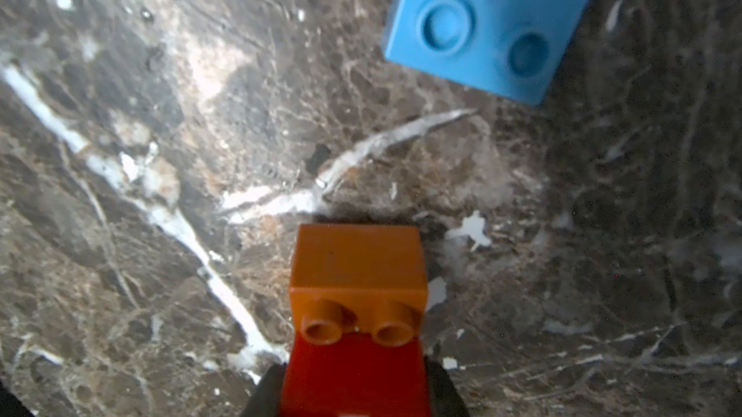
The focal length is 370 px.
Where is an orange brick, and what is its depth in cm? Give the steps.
Position in the image: (358, 270)
Opposite edges: (290, 283), (426, 286)
Size in pixels = sqrt((426 - 290)**2 + (286 - 283)**2) = 136 px
Real size ~ 3.1 cm
Distance from the camera = focal length * real size / size in pixels = 370 * 3.1 / 136 = 8.4 cm
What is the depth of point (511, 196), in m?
0.10
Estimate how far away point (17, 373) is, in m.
0.14
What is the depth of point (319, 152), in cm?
9.9
